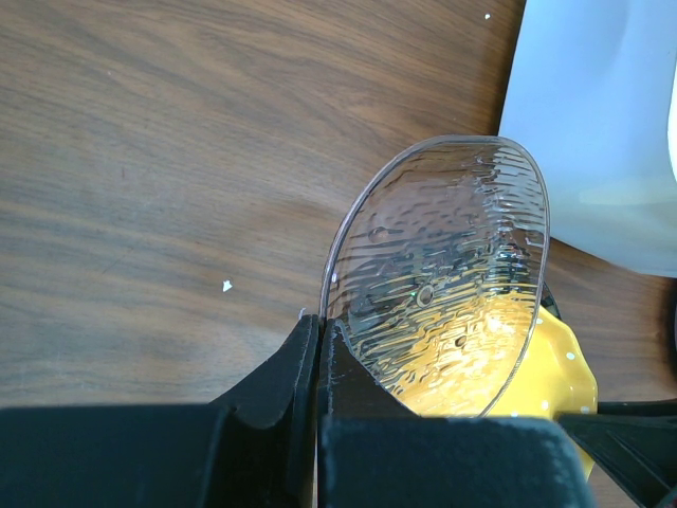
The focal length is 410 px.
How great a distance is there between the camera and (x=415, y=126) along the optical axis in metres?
0.331

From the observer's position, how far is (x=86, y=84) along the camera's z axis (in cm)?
24.0

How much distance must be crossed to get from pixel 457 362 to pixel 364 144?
0.183 meters

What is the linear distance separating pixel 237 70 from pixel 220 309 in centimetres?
16.0

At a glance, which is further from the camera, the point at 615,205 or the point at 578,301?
the point at 578,301

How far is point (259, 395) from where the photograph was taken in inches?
3.18

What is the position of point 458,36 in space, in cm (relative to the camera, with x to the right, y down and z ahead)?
(9.6, -18.8, 34.9)

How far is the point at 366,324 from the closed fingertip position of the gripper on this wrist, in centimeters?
2.4

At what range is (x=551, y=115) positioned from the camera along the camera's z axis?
27.9 cm

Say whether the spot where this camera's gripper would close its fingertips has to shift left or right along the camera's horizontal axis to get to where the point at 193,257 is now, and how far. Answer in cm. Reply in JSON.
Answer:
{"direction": "left", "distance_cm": 8.9}

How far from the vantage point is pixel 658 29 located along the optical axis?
213mm

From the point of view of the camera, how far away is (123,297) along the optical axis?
0.809 ft

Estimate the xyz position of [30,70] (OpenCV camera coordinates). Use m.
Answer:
(-0.177, -0.105, 0.229)

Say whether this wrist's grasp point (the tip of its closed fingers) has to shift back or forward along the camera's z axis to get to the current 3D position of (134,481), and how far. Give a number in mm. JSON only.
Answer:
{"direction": "back", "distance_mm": 109}

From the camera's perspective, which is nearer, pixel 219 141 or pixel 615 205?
pixel 615 205

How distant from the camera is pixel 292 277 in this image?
288mm

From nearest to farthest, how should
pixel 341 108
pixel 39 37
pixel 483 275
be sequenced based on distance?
pixel 483 275 < pixel 39 37 < pixel 341 108

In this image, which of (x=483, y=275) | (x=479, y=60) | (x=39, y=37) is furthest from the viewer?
(x=479, y=60)

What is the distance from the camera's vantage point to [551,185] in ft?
0.908

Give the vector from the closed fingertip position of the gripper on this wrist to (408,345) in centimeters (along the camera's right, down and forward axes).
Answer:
(3.6, 1.4, 3.2)

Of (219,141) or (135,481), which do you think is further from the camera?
(219,141)

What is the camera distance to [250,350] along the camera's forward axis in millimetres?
276

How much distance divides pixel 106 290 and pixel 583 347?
16.47 inches

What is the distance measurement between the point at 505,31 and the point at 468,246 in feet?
0.930

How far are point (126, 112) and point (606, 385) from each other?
489 mm

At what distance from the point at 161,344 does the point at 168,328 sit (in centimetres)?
1.1

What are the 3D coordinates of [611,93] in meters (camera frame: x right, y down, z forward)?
(0.152, -0.093, 0.232)
